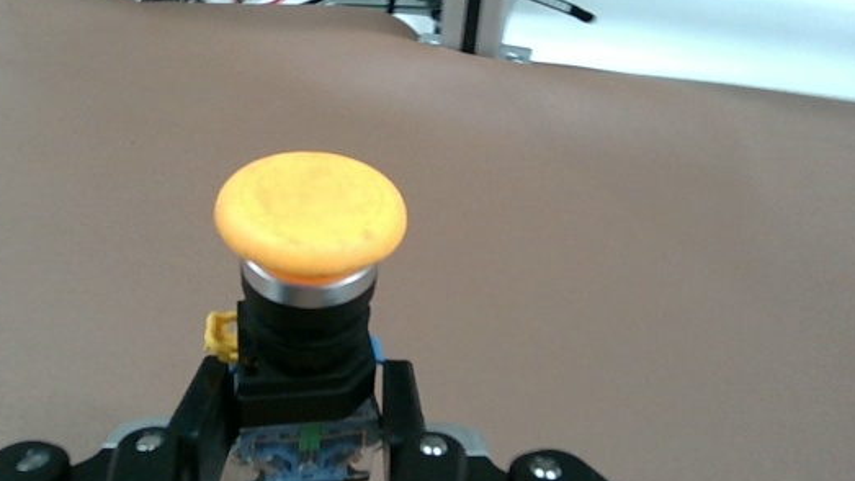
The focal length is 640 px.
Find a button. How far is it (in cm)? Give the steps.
Position in the image: (309, 215)
Opposite edges: (214, 218), (407, 218)
Apparent size = 407 - 214 = 193 px
Actual size ≈ 3.7 cm
Distance = focal length · actual size / apparent size = 640 · 3.7 / 193 = 12.3 cm
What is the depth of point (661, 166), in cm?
34.8
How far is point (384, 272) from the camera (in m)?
0.285
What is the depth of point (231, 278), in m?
0.283
